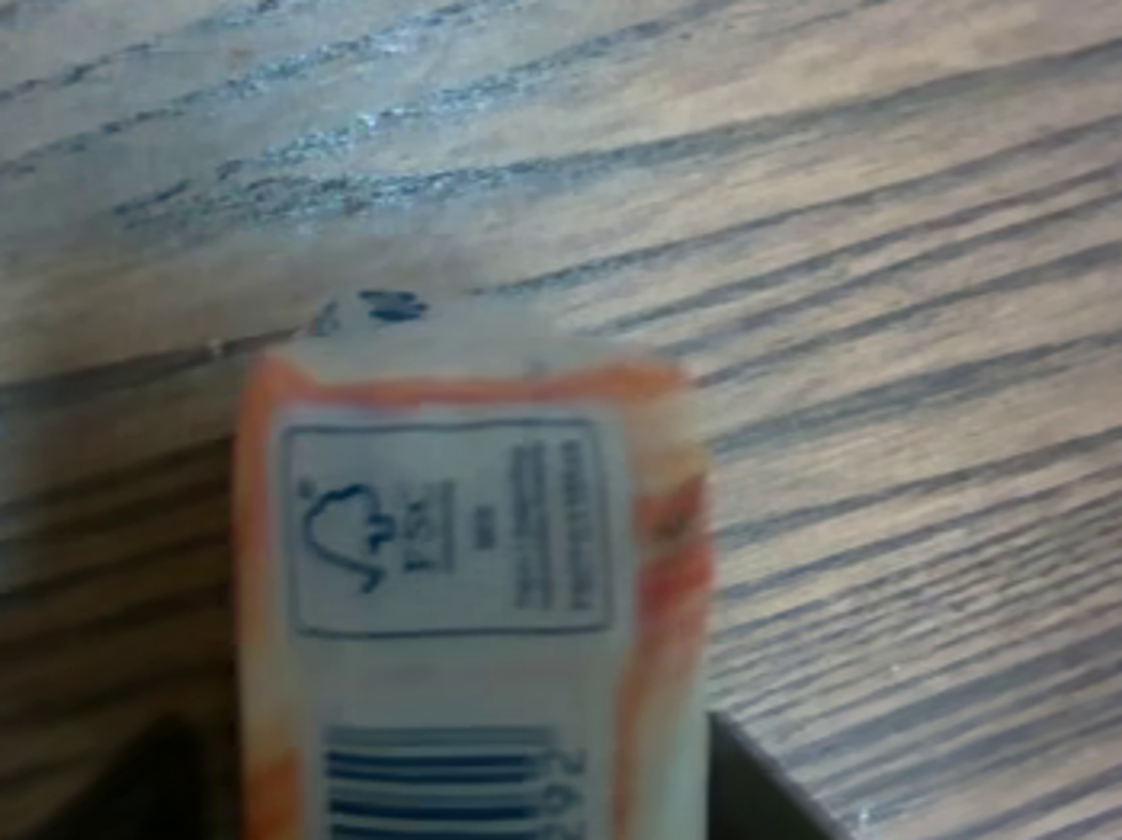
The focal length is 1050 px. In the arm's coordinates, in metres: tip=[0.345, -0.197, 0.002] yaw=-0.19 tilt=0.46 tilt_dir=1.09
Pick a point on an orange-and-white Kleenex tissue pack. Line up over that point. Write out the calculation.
Orange-and-white Kleenex tissue pack: pixel (472, 546)
Where the gripper would land: (399, 735)
Error right in the picture ≈ -0.002 m
Error up in the picture ≈ 0.027 m
Picture right, in the arm's axes = (cos(yaw), sin(yaw)) = (cos(-0.19), sin(-0.19)) = (0.982, -0.189)
Picture up, in the arm's axes = (-sin(yaw), cos(yaw)) = (0.189, 0.982)
Move = error right · picture right + error up · picture up = -0.002 · (0.982, -0.189) + 0.027 · (0.189, 0.982) = (0.003, 0.027) m
Target = tip + move = (0.345, -0.197) + (0.003, 0.027) = (0.348, -0.170) m
Length of the move = √(0.003² + 0.027²) = 0.027 m
Lined up to begin with (within 0.02 m)? 0.027 ≥ 0.02, so no
